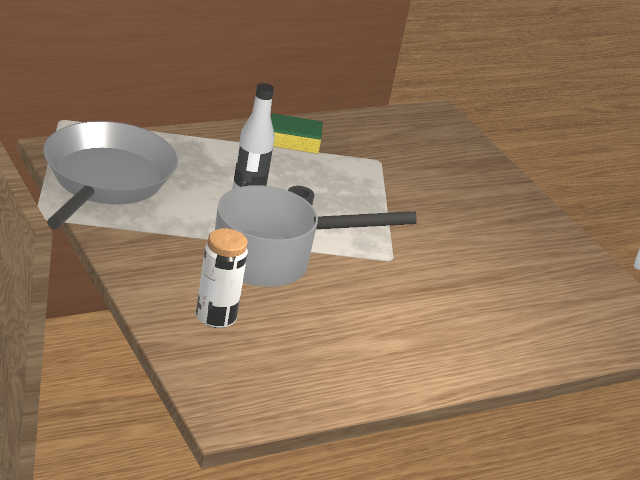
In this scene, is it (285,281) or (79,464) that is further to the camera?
(79,464)

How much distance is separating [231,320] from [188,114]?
927 mm

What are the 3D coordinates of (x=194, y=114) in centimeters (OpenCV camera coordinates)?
(-26.9, -26.9, 319.8)

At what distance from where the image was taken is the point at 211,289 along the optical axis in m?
2.323

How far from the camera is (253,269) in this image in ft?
8.080

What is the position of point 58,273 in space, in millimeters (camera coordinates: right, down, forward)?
(-574, 74, 3273)

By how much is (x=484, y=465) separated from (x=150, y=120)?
1.016 metres

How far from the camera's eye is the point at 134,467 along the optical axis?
9.756 feet

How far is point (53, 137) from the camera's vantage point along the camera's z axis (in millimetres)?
2694

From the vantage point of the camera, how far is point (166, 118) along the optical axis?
124.85 inches

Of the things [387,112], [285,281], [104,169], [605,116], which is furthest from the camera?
[605,116]

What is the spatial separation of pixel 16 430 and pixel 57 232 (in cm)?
130.4

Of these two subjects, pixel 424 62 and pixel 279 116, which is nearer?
pixel 279 116

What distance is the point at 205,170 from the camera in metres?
2.766

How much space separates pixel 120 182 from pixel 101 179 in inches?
1.35

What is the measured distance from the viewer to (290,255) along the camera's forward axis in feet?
8.074

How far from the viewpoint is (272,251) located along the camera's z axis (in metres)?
2.442
